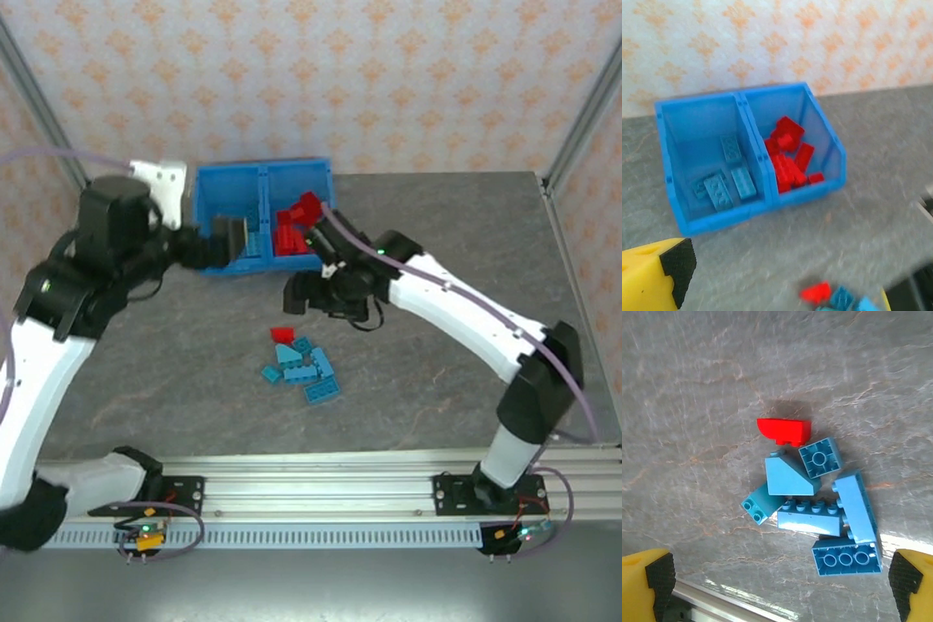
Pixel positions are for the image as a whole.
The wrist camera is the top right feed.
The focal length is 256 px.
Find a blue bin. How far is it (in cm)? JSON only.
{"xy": [756, 208], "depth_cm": 44.3}
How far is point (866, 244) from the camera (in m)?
0.502
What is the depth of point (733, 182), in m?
0.517
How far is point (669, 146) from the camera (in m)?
0.438
